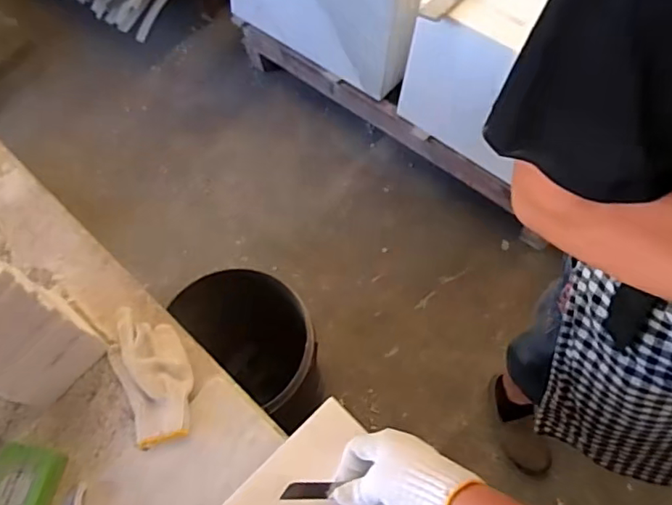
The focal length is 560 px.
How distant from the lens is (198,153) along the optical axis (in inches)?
75.06

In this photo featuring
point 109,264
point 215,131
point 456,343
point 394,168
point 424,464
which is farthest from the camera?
point 215,131

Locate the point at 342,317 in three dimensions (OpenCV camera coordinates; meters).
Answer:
(0.019, 0.184, 1.533)

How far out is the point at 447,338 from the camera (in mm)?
1482

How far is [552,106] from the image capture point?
347 mm

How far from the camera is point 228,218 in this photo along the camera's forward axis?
5.672ft

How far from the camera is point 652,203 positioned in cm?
35.0

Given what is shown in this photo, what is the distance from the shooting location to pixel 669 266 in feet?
1.166

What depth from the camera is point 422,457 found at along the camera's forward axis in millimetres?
464

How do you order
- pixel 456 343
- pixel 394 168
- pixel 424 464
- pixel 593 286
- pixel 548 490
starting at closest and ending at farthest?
pixel 424 464
pixel 593 286
pixel 548 490
pixel 456 343
pixel 394 168

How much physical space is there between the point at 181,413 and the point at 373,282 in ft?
3.385

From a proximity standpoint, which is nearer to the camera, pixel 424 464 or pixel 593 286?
pixel 424 464

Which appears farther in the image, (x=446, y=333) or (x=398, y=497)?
(x=446, y=333)

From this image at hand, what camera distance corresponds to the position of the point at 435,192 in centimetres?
169.0

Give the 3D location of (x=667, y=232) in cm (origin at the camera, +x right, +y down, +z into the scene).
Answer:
(20.3, -1.1, 34.6)

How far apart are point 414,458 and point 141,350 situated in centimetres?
34.4

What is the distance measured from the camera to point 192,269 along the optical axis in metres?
1.622

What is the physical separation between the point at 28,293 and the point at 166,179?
1.334 metres

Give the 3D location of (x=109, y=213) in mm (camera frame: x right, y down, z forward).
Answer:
(-678, -110, 1690)

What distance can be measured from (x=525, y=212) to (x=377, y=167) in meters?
1.361

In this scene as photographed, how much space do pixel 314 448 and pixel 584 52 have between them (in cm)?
40.1

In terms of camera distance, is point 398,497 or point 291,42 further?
point 291,42

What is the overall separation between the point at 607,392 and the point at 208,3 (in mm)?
2041
